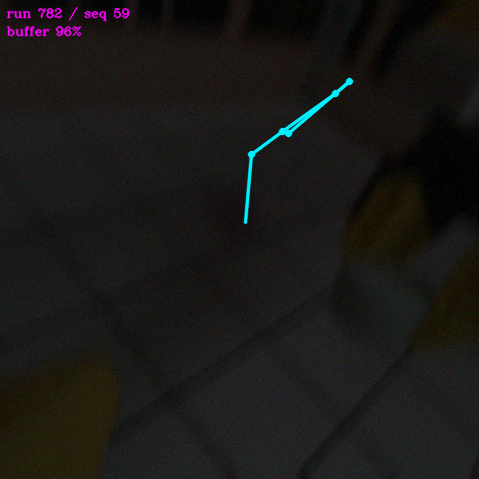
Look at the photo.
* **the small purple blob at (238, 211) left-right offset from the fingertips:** 0.07 meters left.
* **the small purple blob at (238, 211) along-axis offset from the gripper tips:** 0.36 meters.
